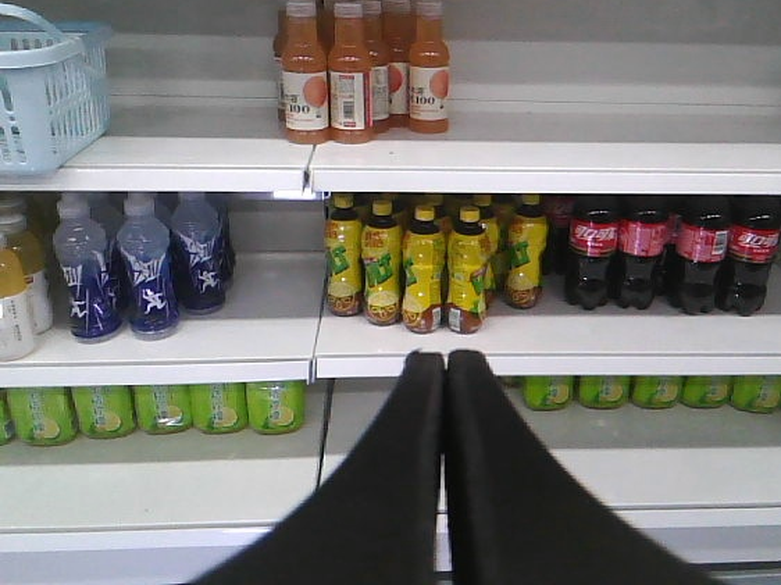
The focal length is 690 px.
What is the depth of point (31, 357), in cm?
100.3
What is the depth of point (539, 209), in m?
1.129
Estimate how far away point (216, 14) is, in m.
1.165
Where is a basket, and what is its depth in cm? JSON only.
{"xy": [53, 85], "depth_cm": 83.1}
